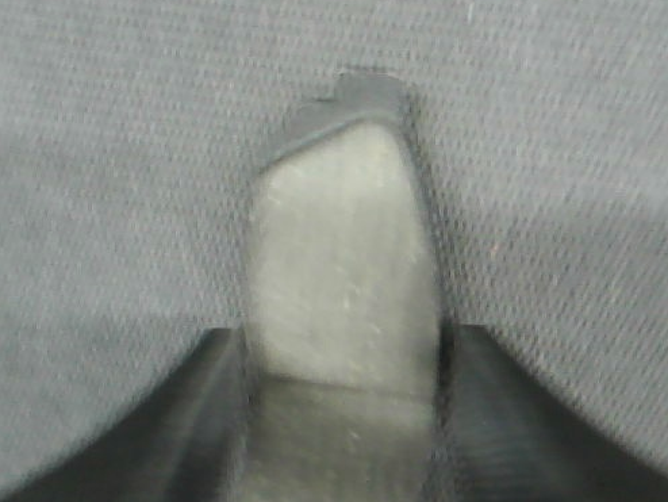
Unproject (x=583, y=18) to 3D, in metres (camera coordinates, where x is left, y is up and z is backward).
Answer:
(-0.046, 0.043, -0.120)

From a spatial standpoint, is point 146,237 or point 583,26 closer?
point 583,26

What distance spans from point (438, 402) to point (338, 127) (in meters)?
0.055

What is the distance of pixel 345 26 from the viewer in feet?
0.413

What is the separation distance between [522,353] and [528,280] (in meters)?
0.016

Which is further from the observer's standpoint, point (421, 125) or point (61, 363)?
point (61, 363)

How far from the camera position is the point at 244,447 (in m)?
0.128

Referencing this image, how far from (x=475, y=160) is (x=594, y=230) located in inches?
1.05

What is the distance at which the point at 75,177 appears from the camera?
0.461 feet

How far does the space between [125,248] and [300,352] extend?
0.048m

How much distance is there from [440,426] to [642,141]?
6.8 cm

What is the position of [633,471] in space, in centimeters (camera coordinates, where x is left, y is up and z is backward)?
(-3.3, -2.4, -7.5)

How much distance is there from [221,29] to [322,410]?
75 millimetres

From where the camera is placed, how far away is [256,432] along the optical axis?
0.127m

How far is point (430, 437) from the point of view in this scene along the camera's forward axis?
124 mm

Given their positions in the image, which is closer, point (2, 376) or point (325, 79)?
point (325, 79)

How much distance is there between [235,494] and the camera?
0.441 feet

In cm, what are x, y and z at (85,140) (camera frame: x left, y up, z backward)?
(5.1, 2.3, -13.8)

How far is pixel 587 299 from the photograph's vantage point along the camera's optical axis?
132 mm

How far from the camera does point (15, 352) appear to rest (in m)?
0.152

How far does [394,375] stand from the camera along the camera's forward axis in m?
0.120
